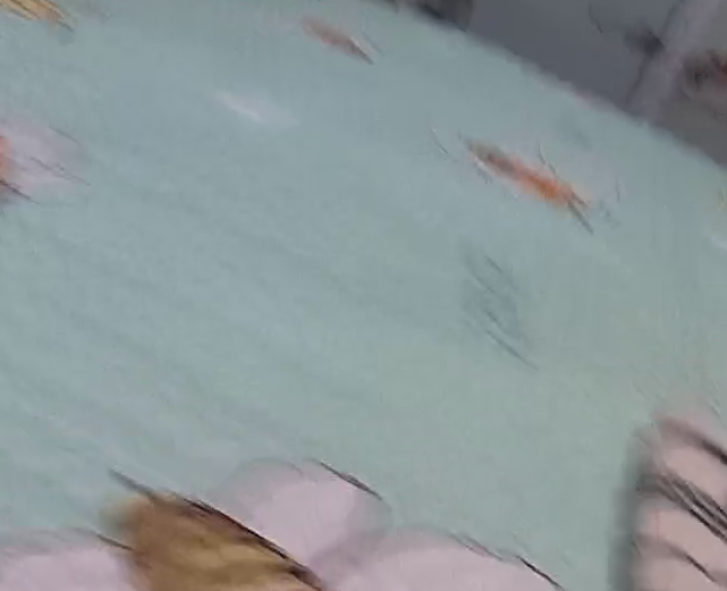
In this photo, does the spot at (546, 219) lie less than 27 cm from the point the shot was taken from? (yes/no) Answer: No.
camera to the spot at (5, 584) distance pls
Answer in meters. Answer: 0.208 m.
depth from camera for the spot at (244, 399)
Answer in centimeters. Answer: 31.7 cm.
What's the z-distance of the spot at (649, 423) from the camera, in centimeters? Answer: 42.4 cm.
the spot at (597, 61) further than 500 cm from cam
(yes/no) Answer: No.
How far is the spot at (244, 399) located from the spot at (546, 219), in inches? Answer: 15.1 in.
